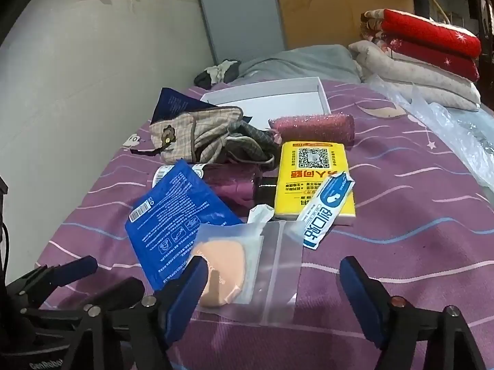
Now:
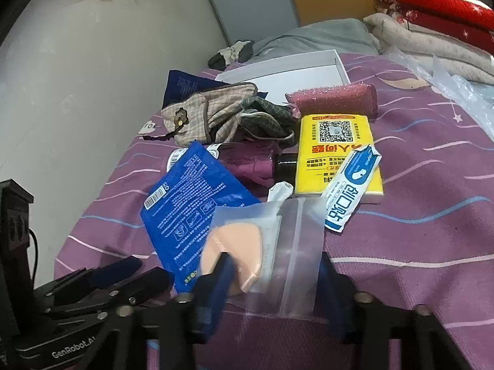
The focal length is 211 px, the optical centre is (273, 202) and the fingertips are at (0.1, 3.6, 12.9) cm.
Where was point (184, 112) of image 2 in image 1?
[171, 130]
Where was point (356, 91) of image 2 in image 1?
[335, 120]
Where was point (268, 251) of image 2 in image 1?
[250, 267]
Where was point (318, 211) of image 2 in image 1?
[296, 231]
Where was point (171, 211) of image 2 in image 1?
[156, 225]
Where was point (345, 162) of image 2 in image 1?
[321, 187]
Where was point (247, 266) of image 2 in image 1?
[231, 280]
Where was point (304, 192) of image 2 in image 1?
[283, 213]
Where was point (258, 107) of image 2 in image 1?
[243, 131]
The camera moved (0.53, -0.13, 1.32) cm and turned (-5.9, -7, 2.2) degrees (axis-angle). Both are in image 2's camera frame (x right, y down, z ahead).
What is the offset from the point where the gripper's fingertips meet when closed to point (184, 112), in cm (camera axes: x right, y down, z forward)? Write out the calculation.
Match in image 1: (171, 130)
Lens distortion: too large to triangulate
Depth ≈ 21.2 cm
Right of the camera ≈ -10.3 cm
Down from the camera ≈ -10.4 cm
From the fingertips = (right, down, depth) - fingertips = (-10.3, -10.4, 21.2) - (0.1, 3.6, 12.9) = (-10.4, -14.0, 8.3) cm
Between the fingers? no
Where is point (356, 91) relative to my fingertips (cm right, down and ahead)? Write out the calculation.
Match in image 1: (335, 120)
Lens distortion: too large to triangulate
Depth ≈ 18.6 cm
Right of the camera ≈ 8.7 cm
Down from the camera ≈ -11.6 cm
From the fingertips = (right, down, depth) - fingertips = (8.7, -11.6, 18.6) - (0.1, 3.6, 12.9) = (8.6, -15.2, 5.7) cm
Between the fingers? no
